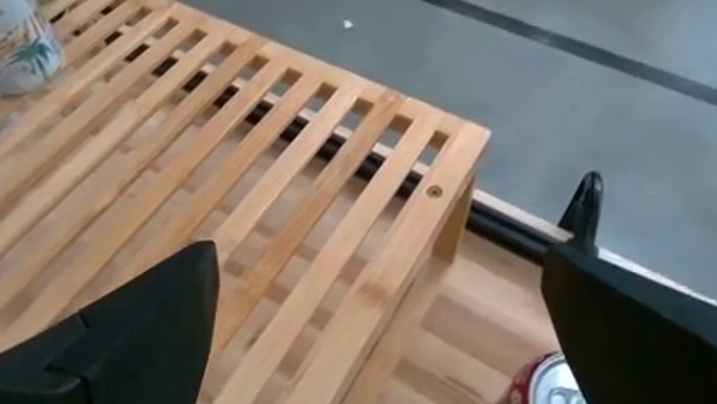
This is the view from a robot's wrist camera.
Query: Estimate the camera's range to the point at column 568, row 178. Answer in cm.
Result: Its depth is about 155.8 cm.
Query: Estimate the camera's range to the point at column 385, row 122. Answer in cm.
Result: Its depth is about 33.7 cm.
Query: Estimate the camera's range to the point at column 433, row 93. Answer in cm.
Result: Its depth is about 173.7 cm.
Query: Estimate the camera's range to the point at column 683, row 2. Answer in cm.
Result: Its depth is about 195.2 cm.
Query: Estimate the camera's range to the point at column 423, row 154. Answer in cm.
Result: Its depth is about 35.7 cm.
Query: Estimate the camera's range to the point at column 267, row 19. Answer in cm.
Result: Its depth is about 194.1 cm.
